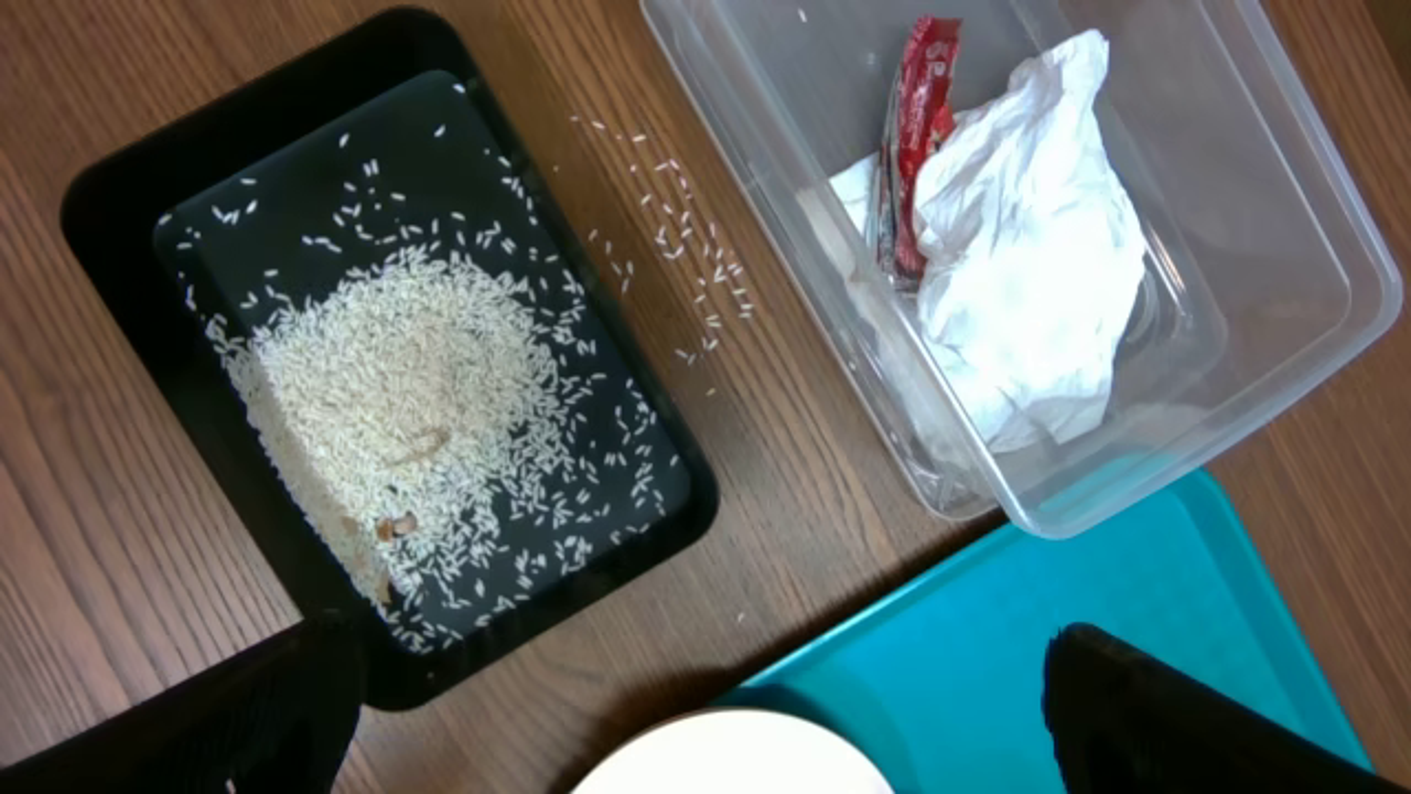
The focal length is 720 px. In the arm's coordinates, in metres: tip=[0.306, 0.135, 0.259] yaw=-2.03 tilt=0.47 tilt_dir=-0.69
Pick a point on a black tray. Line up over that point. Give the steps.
Black tray: at (243, 140)
Going straight down, the gripper lands at: (647, 469)
Gap right in the picture ≈ -0.189 m
Gap up in the picture ≈ 0.154 m
Picture right, in the arm's axes = (cos(yaw), sin(yaw)) = (cos(-2.03), sin(-2.03)) = (-0.443, -0.896)
Picture up, in the arm's axes = (-sin(yaw), cos(yaw)) = (0.896, -0.443)
Move = gap right × picture right + gap up × picture up = -0.189 × (-0.443, -0.896) + 0.154 × (0.896, -0.443) = (0.222, 0.101) m
Target = tip + move = (0.306, 0.135) + (0.222, 0.101) = (0.528, 0.236) m
Distance to move = √(0.222² + 0.101²) = 0.244 m
Lined up before moving (within 0.02 m)? 0.244 ≥ 0.02, so no
